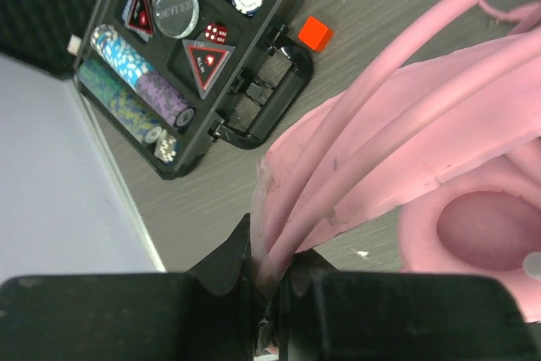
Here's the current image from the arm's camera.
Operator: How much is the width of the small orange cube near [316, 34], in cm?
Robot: 3.2
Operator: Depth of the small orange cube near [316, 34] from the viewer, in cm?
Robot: 33.6
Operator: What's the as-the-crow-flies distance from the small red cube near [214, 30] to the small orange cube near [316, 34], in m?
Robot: 0.111
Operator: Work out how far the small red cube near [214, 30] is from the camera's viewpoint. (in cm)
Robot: 35.2
